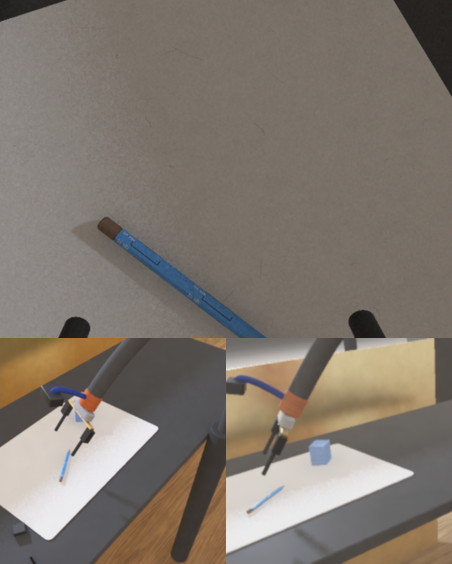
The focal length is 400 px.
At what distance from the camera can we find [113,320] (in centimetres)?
22.4

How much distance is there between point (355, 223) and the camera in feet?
0.829

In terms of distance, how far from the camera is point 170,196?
0.799ft

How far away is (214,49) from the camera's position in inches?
10.58

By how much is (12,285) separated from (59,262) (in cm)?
2.8

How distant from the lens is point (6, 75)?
0.249 m

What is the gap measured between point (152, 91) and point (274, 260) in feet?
0.428

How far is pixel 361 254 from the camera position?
0.249 metres

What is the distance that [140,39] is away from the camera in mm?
264

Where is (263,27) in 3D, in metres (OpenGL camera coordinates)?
(0.026, 0.098, -0.277)

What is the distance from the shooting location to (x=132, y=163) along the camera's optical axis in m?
0.245

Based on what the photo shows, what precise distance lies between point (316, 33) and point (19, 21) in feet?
0.659

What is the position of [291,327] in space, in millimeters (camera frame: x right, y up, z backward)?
(38, -92, -234)

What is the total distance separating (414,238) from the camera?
255 mm

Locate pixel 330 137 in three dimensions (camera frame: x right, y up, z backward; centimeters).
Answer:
(6.7, 2.1, -26.4)
